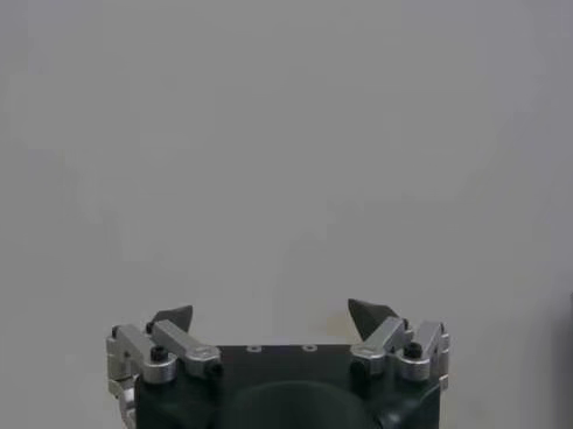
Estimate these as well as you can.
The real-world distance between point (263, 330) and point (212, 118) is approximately 34 cm.
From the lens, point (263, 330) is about 58 cm away.
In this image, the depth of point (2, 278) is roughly 55 cm.
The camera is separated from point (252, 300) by 58 cm.
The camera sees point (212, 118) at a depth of 60 cm.
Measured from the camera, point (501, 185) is 65 cm away.
